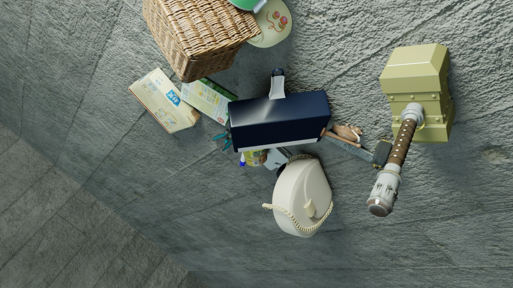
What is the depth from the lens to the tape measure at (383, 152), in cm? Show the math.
Edge pixels: (386, 140), (376, 168)
Physical size across the view ≈ 7.2 cm
Size in the image = √((386 − 376)² + (168 − 140)²) = 30 px
Focal length ≈ 370 px
Distance from the camera = focal length × physical size ÷ size in the image = 370 × 7.2 ÷ 30 = 88.8 cm
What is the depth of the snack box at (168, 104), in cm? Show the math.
Edge pixels: (142, 76), (188, 127)
Physical size across the view ≈ 22.5 cm
Size in the image = √((188 − 142)² + (127 − 76)²) = 69 px
Distance from the camera = focal length × physical size ÷ size in the image = 370 × 22.5 ÷ 69 = 120.7 cm
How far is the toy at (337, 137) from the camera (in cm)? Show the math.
Edge pixels: (321, 132), (360, 144)
Physical size across the view ≈ 10.2 cm
Size in the image = √((360 − 321)² + (144 − 132)²) = 41 px
Distance from the camera = focal length × physical size ÷ size in the image = 370 × 10.2 ÷ 41 = 92.0 cm
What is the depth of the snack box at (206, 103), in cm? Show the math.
Edge pixels: (182, 83), (228, 112)
Physical size across the view ≈ 16.2 cm
Size in the image = √((228 − 182)² + (112 − 83)²) = 54 px
Distance from the camera = focal length × physical size ÷ size in the image = 370 × 16.2 ÷ 54 = 111.0 cm
